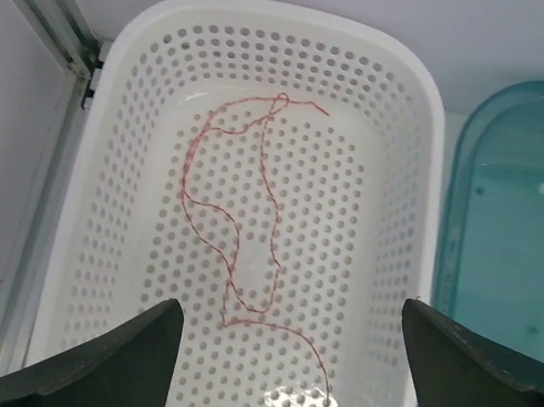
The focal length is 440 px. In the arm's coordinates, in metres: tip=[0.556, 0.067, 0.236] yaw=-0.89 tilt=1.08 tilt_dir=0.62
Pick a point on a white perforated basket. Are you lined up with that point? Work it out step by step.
White perforated basket: pixel (355, 173)
Where the gripper would land if lowered straight down: (266, 329)
Gap right in the image ≈ 0.076 m
Gap up in the image ≈ 0.135 m
Image right, in the arm's axes = (cos(yaw), sin(yaw)) = (cos(-0.89), sin(-0.89)) = (0.629, -0.777)
Image up, in the arm's axes = (-sin(yaw), cos(yaw)) = (0.777, 0.629)
Move = gap right × image right + gap up × image up = 0.076 × (0.629, -0.777) + 0.135 × (0.777, 0.629) = (0.153, 0.026) m
Target = tip + move = (0.556, 0.067) + (0.153, 0.026) = (0.709, 0.093) m
Length of the move = √(0.153² + 0.026²) = 0.155 m
Lined up (within 0.02 m)? 0.155 ≥ 0.02, so no
